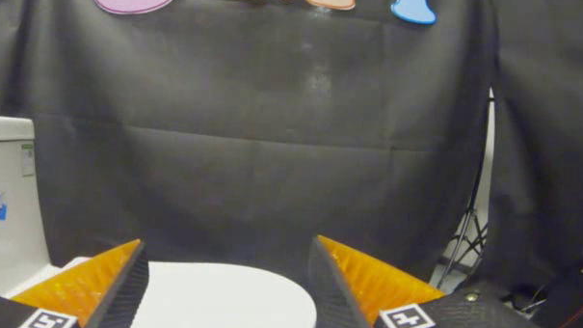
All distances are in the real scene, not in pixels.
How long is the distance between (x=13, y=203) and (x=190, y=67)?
50.6cm

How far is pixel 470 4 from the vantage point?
0.81m

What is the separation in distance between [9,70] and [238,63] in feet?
1.96

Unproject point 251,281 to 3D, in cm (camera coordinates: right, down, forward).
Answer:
(-6.0, 23.6, 51.5)

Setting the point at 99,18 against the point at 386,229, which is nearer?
the point at 99,18

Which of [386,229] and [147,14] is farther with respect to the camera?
[386,229]

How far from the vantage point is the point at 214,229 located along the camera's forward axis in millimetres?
712

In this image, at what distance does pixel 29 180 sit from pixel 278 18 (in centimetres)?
69.4

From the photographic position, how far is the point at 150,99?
0.63m

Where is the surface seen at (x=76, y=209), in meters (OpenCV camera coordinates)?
(-0.518, 0.149, 0.644)

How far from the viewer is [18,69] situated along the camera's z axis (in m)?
0.54

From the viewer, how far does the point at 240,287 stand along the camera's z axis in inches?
19.43

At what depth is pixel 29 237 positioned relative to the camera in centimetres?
45.2

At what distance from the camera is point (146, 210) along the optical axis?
2.209 ft

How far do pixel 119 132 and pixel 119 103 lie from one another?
76 mm

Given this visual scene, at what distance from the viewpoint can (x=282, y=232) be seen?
2.453ft

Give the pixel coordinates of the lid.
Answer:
(214, 324)
